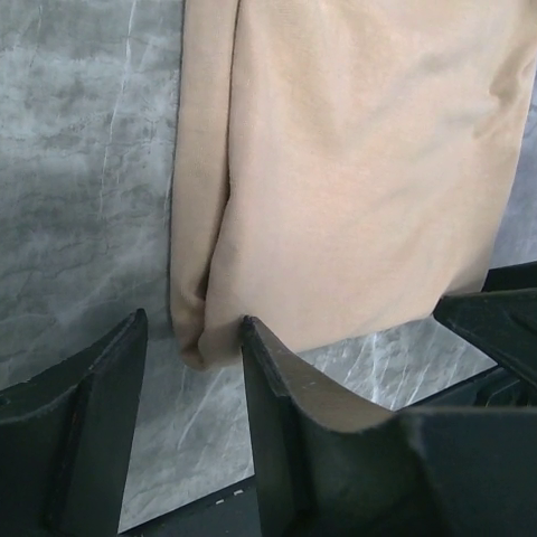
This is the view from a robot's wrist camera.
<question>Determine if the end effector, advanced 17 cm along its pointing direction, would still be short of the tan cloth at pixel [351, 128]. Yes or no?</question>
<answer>no</answer>
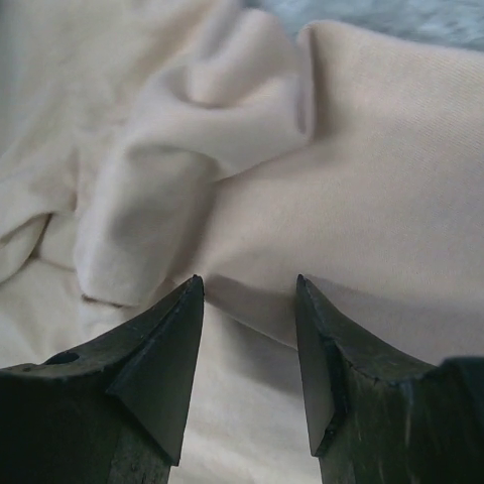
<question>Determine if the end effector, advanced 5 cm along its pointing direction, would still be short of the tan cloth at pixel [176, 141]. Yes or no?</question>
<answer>no</answer>
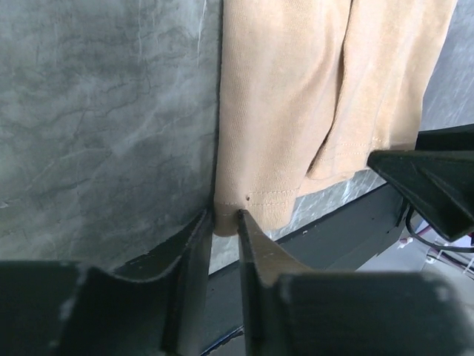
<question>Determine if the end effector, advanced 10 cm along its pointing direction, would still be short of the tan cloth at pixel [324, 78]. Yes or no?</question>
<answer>no</answer>
